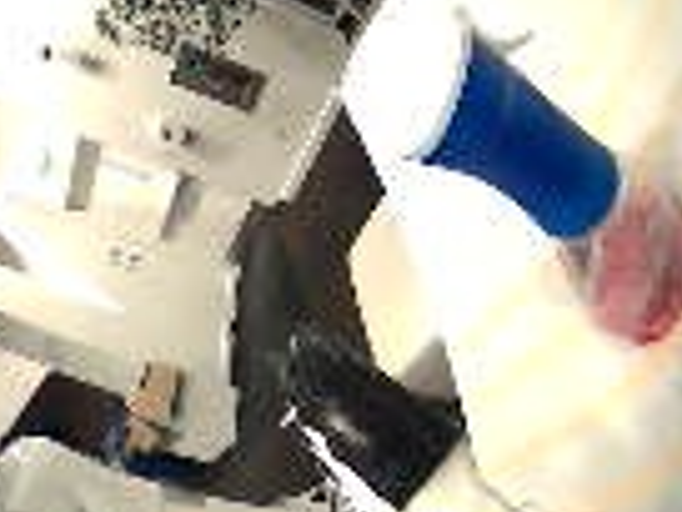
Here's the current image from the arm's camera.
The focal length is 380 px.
**If you stretched a string from point <318, 278> straight to point <243, 138>, how long would it be? Measure in m. Just the number.**
1.37

**closest to cam between point <223, 2> and point <318, 278>?**
point <223, 2>

**I'd like the distance from the camera to point <77, 308>. Measure in m. Just the number.**
2.61

**Measure the straight-line distance from point <514, 178> to point <223, 2>. Measure in m. Just the number.**
2.14

**As seen in the photo, which lies farther from the camera: point <243, 138> or point <503, 399>?**
point <243, 138>

